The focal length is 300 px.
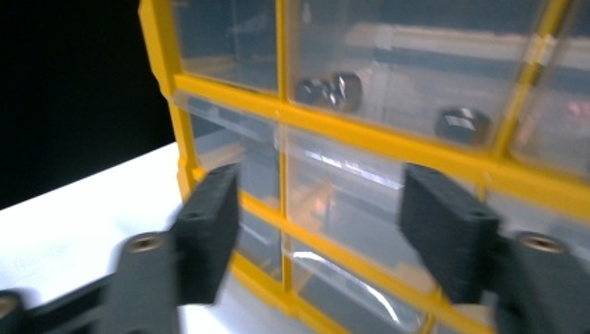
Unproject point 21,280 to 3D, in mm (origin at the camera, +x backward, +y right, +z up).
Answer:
(-332, -301, -126)

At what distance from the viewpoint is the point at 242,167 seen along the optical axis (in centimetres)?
25.9

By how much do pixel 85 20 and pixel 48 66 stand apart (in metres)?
0.207

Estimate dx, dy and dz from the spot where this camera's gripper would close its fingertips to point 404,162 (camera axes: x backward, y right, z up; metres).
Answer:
(-0.040, 0.047, 0.009)

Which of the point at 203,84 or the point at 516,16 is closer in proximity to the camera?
the point at 516,16

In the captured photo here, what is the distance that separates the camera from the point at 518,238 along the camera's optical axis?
2.83 inches

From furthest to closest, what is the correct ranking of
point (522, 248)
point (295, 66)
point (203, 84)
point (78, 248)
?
point (78, 248) → point (203, 84) → point (295, 66) → point (522, 248)

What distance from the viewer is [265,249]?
0.293 meters

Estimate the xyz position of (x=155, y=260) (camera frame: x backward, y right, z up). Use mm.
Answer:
(-63, -29, -20)

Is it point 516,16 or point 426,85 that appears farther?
point 426,85

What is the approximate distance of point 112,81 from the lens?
3.916ft

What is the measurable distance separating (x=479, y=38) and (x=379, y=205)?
0.098 m

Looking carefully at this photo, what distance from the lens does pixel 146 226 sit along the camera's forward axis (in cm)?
40.7

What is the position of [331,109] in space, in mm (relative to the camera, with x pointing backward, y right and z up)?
(-176, 22, 33)

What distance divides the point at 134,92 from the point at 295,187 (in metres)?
1.309

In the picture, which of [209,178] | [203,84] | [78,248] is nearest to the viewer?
[209,178]

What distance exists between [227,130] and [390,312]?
181mm

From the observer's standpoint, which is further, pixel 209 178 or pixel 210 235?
pixel 209 178

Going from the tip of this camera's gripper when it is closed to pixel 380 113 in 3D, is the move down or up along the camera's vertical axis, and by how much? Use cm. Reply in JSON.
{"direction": "up", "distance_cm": 3.4}

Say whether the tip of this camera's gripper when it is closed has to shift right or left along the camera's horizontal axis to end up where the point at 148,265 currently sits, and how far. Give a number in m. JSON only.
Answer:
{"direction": "left", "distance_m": 0.039}

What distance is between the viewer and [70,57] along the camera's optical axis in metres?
1.061

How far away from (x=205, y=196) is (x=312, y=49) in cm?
11.9

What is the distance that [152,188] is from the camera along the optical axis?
1.584ft

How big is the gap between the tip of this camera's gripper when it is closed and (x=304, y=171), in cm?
9.6

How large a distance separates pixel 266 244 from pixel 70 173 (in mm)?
1253

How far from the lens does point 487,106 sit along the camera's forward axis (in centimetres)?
12.5

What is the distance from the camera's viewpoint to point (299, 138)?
19.0cm
